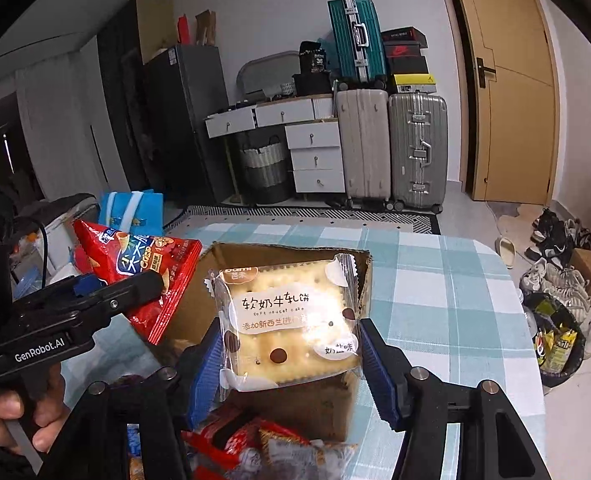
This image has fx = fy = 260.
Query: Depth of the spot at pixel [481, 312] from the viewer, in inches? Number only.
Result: 12
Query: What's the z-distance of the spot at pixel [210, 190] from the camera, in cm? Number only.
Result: 256
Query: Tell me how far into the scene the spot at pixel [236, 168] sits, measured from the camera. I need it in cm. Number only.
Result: 264
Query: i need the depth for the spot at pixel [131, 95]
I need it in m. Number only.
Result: 2.25
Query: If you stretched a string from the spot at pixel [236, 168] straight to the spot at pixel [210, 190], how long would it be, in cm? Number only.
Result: 37
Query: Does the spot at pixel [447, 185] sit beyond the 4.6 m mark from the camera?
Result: no
